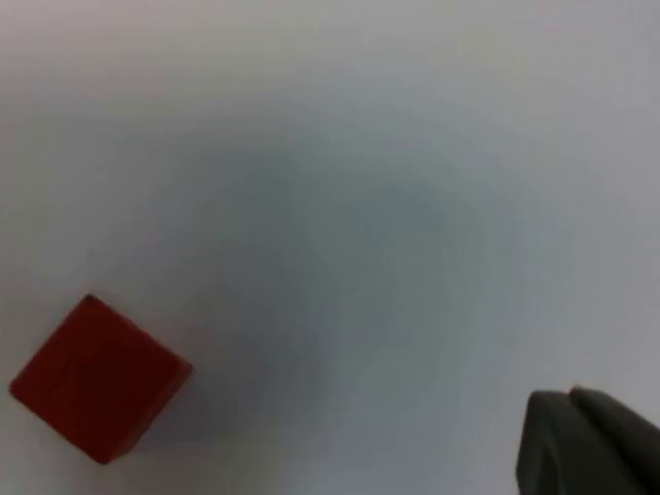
* **real distance pixel (509, 228) to pixel (104, 160):** 8.2 inches.
* **pixel (254, 383) camera depth:** 11.8 inches.
* **pixel (281, 433) depth estimate:** 11.6 inches.
* **depth reading for pixel (456, 67):** 13.6 inches.
* **pixel (509, 228) range from camera:** 12.9 inches.
* **distance camera to pixel (574, 243):** 12.9 inches.
* **pixel (518, 135) depth value:** 13.3 inches.
